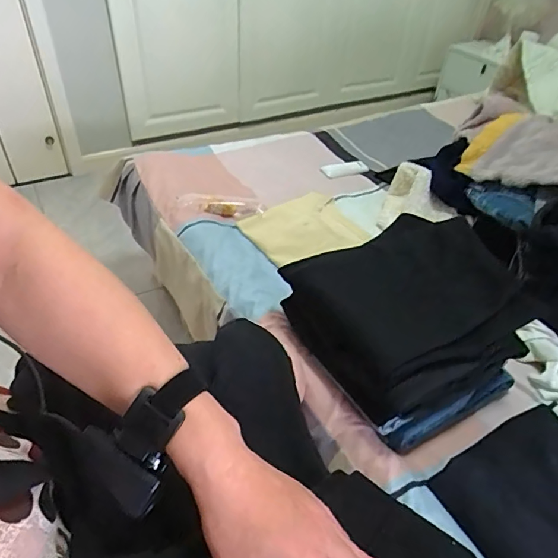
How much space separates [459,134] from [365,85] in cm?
138.9

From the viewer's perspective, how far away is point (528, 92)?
1.171 meters

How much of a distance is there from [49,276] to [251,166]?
1080mm

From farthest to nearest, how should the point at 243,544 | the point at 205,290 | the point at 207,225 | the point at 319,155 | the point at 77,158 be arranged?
the point at 77,158
the point at 319,155
the point at 207,225
the point at 205,290
the point at 243,544

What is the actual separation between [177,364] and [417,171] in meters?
0.830

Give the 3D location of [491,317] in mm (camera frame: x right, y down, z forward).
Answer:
(286, 52, 612)

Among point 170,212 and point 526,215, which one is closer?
point 526,215

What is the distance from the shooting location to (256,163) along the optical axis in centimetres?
132.7

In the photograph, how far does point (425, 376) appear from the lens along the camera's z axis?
552 mm

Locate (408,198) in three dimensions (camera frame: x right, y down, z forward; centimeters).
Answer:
(28.6, -17.8, 100.6)

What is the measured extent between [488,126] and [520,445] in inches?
27.55

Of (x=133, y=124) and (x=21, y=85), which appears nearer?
(x=21, y=85)

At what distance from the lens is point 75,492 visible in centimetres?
36.6

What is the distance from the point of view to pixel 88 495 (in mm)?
367

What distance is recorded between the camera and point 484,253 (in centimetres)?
69.5

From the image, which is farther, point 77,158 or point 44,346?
point 77,158

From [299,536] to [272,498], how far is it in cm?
3.0

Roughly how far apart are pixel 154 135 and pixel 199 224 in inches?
45.72

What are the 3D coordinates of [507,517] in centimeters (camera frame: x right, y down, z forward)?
(26.7, 27.9, 52.9)

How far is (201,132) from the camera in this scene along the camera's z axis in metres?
1.999

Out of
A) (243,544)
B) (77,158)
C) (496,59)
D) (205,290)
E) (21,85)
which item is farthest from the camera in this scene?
(496,59)

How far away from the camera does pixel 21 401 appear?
45.4cm

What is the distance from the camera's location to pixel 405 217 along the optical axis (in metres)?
0.749
